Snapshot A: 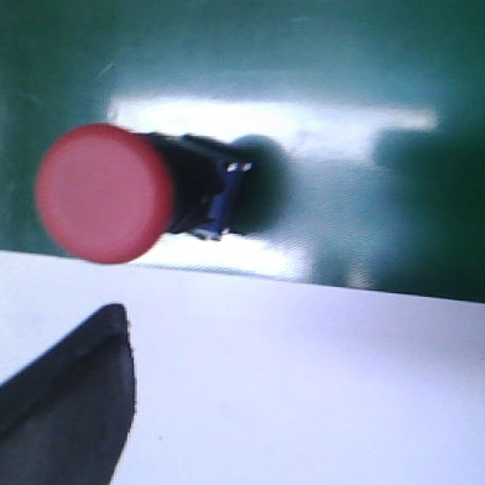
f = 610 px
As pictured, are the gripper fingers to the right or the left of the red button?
right
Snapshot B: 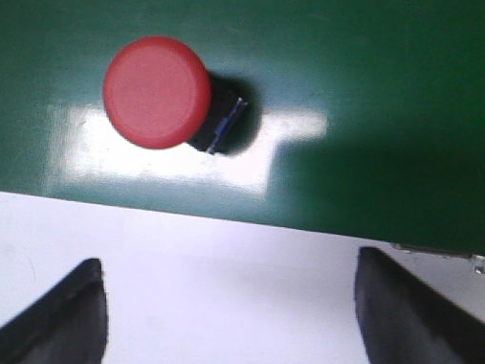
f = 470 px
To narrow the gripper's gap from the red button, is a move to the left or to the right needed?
left
